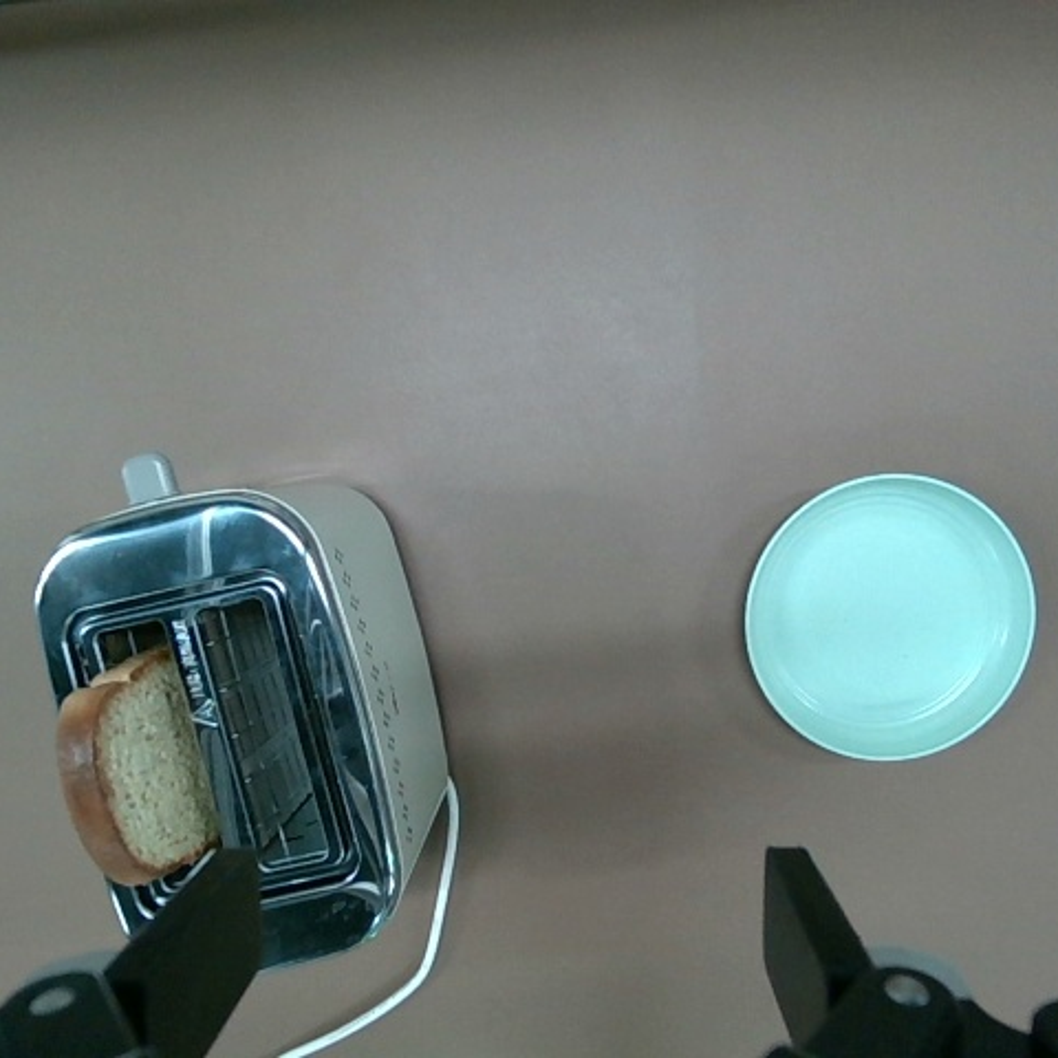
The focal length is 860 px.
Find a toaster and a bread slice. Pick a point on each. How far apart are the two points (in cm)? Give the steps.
Toaster: pixel (276, 594), depth ~ 42.3 cm
Bread slice: pixel (137, 794), depth ~ 40.7 cm
Gap across the image ~ 11.4 cm
Depth gap = 42.3 - 40.7 = 1.6 cm
Distance = sqrt(gap across the image**2 + depth gap**2) = sqrt(11.4**2 + 1.6**2) = 11.5 cm
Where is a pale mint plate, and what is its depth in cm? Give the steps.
Position in the image: (893, 600)
Edge pixels: (746, 617), (1034, 617)
Apparent size = 1034 - 746 = 288 px
True size ~ 19.9 cm
Depth = focal length * true size / apparent size = 860 * 19.9 / 288 = 59.4 cm
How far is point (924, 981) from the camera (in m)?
0.10
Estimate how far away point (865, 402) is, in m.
0.59
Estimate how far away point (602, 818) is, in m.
0.62
